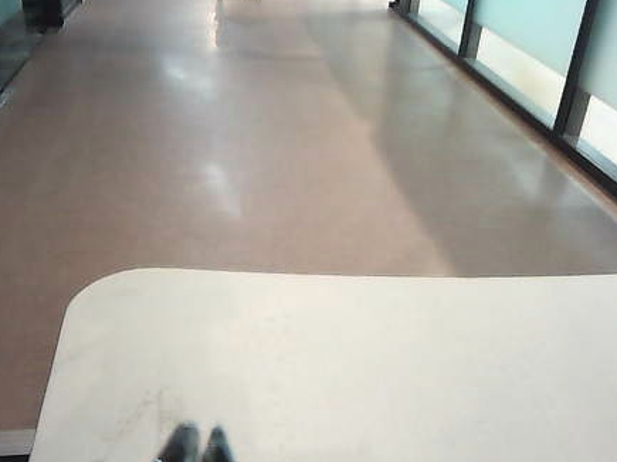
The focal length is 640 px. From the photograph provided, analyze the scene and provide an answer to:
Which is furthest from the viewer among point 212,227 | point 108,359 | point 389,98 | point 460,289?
point 389,98

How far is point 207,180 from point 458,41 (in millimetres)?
1823

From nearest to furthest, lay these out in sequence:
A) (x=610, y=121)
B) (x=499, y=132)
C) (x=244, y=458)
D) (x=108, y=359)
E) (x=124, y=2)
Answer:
(x=244, y=458)
(x=108, y=359)
(x=610, y=121)
(x=499, y=132)
(x=124, y=2)

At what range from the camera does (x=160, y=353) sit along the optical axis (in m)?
0.34

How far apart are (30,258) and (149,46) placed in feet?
6.25

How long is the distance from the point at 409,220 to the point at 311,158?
47.6 centimetres

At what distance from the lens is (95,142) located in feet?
7.25

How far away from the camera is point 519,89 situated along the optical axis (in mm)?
2733

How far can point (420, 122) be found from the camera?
2577 millimetres

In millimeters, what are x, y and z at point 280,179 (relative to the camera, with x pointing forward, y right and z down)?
(2080, -92, -168)

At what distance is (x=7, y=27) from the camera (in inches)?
103.25

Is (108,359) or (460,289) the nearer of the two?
(108,359)

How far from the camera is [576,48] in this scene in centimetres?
226.5

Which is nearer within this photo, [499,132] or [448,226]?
[448,226]

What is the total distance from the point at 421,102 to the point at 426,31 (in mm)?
1031

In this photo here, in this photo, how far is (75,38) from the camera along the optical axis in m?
3.23

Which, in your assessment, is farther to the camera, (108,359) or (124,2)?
(124,2)

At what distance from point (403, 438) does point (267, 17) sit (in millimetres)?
3798

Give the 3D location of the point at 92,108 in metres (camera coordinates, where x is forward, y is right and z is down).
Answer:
(2.462, -0.847, -0.482)

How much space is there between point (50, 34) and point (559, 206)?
104.28 inches

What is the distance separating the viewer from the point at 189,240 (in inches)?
68.22

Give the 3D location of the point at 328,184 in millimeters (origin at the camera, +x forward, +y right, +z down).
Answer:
(2064, 64, -148)

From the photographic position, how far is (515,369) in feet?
1.18
